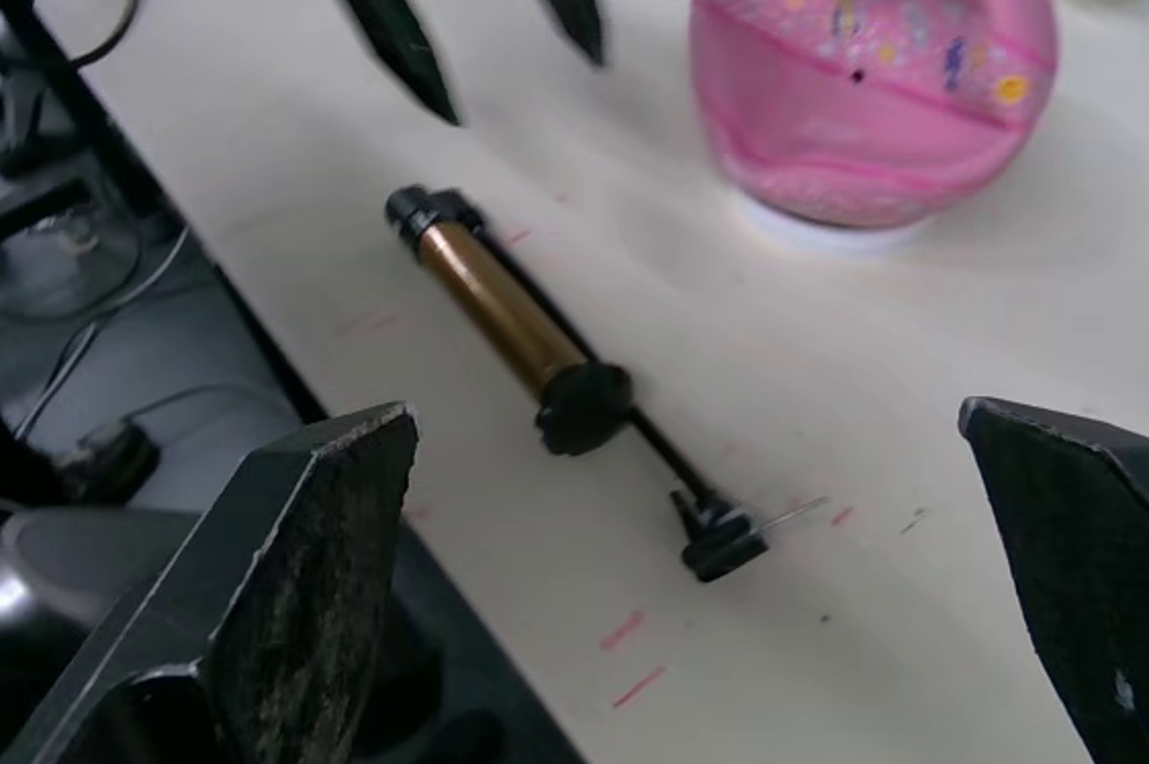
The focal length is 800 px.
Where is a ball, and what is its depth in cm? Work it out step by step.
Location: (876, 45)
Edge pixels: (690, 61), (1058, 61)
Apparent size = 1058 - 690 = 368 px
Physical size: about 16.7 cm
Depth = focal length * physical size / apparent size = 800 * 16.7 / 368 = 36.3 cm
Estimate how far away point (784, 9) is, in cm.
39.9
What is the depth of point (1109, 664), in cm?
7.3
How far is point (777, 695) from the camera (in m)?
0.278
